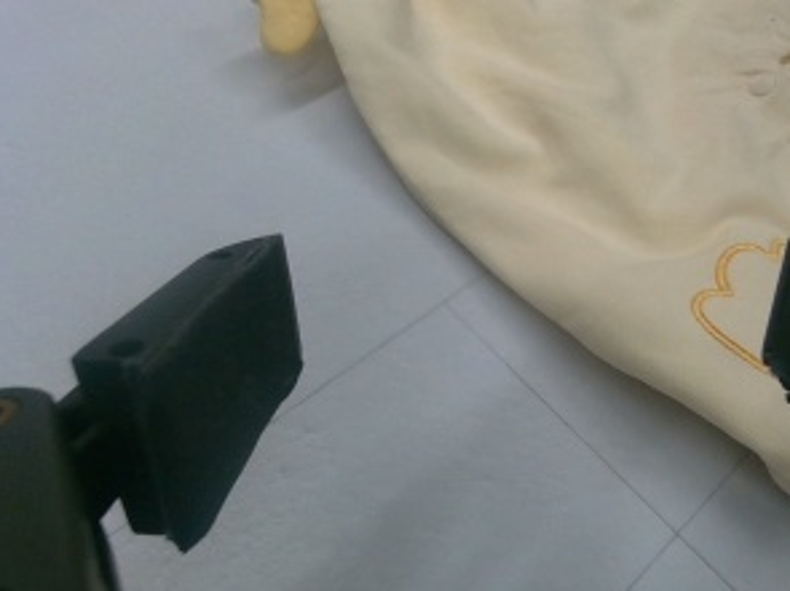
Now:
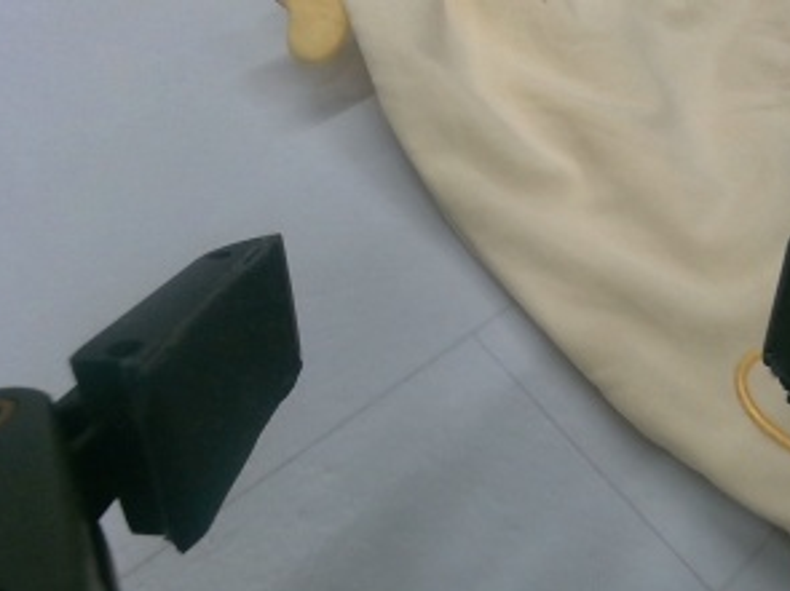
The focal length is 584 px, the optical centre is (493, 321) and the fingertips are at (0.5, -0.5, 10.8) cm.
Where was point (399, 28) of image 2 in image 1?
[368, 22]
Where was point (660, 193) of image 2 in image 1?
[616, 168]
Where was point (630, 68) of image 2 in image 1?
[588, 56]
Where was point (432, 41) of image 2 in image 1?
[399, 33]
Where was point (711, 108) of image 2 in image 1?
[664, 92]
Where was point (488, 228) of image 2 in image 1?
[457, 204]
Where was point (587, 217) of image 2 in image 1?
[549, 192]
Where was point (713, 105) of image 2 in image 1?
[667, 90]
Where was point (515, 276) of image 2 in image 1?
[484, 248]
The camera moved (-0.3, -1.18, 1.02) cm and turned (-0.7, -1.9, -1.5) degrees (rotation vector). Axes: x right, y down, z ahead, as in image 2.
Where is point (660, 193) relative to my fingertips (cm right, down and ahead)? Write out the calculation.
Match in image 1: (616, 168)
Lens distortion: small
With the camera's turn undone = (616, 168) rotated by (0.7, 1.9, 1.5) degrees = (641, 163)
Disparity in y = 163 - 193 = -30 px
Pixels from centre = 163 - 321 = -158 px
Depth = (focal length × move down - pixels from centre × move ahead) / disparity = (584 × (-1.18) - (-158) × 1.02) / (-30) = (-689.12 - (-161.16)) / (-30) = -527.96 / (-30) = 17.6 cm
Right of the camera = (x - centre x) × depth / focal length = (660 - 493) × 17.6 / 584 = 5.0 cm
Down from the camera = (y - centre y) × depth / focal length = (193 - 321) × 17.6 / 584 = -3.9 cm
From the fingertips = (right, down, depth) - fingertips = (5.0, -3.9, 17.6) - (0.5, -0.5, 10.8) = (4.5, -3.4, 6.8) cm
Between the fingers? no
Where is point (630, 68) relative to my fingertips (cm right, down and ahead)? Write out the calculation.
Match in image 1: (588, 56)
Lens distortion: small
With the camera's turn undone = (588, 56) rotated by (0.7, 1.9, 1.5) degrees = (616, 49)
Disparity in y = 49 - 68 = -19 px
Pixels from centre = 49 - 321 = -272 px
Depth = (focal length × move down - pixels from centre × move ahead) / disparity = (584 × (-1.18) - (-272) × 1.02) / (-19) = (-689.12 - (-277.44)) / (-19) = -411.68 / (-19) = 21.7 cm
Right of the camera = (x - centre x) × depth / focal length = (630 - 493) × 21.7 / 584 = 5.1 cm
Down from the camera = (y - centre y) × depth / focal length = (68 - 321) × 21.7 / 584 = -9.4 cm
From the fingertips = (right, down, depth) - fingertips = (5.1, -9.4, 21.7) - (0.5, -0.5, 10.8) = (4.6, -8.9, 10.9) cm
Between the fingers? no
